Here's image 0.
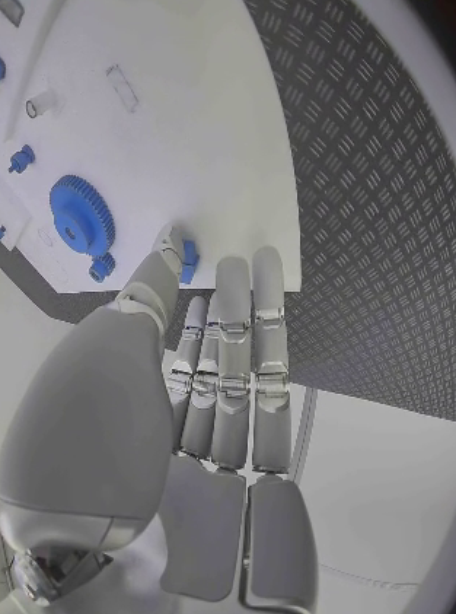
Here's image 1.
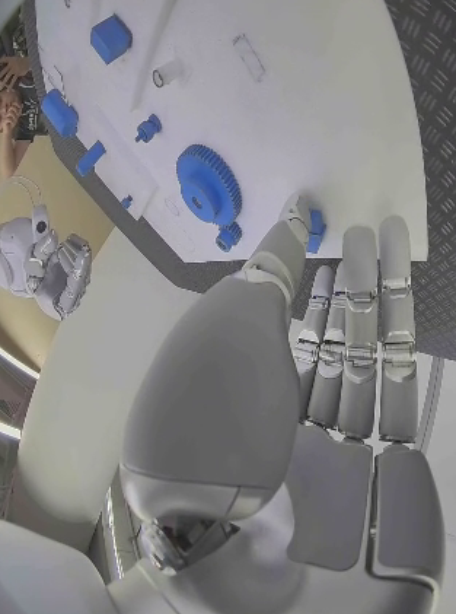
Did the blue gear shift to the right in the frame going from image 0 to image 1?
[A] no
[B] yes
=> [B] yes
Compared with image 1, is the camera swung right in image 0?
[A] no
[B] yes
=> [B] yes
